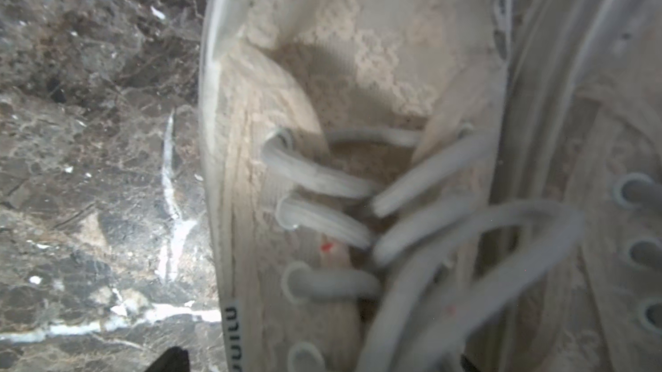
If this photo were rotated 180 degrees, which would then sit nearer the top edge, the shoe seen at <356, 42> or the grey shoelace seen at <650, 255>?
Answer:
The grey shoelace.
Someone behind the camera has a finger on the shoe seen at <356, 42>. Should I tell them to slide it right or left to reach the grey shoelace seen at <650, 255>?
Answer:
Right.
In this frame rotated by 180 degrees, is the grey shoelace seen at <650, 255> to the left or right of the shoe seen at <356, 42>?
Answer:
Left.
